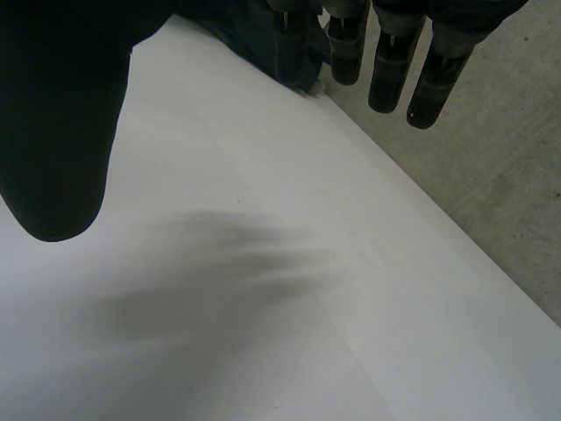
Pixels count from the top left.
Q: Taking the point at 213,125 as the reference, how far behind it is the point at 459,120 in depth?
A: 7 inches B: 13 inches
A: B
Q: The point at 355,200 and the point at 257,93: distance?
A: 9 inches B: 2 inches C: 3 inches D: 5 inches
A: A
Q: Give me the depth of the point at 529,159.
A: 13 inches B: 24 inches C: 7 inches
A: B
Q: camera to the point at 257,93 distance pls
A: 10 inches B: 4 inches C: 21 inches
A: C
Q: Estimate the camera's range to the point at 515,161.
A: 25 inches B: 56 inches C: 37 inches
A: A
Q: In three-dimensional space, how far apart are the point at 213,125 and the point at 515,161?
A: 131 inches B: 40 inches C: 22 inches D: 73 inches
A: C
Q: The point at 199,162 — depth?
A: 19 inches B: 11 inches
A: B
Q: So how far away from us is the point at 355,200 in this picture?
A: 17 inches B: 8 inches
A: A
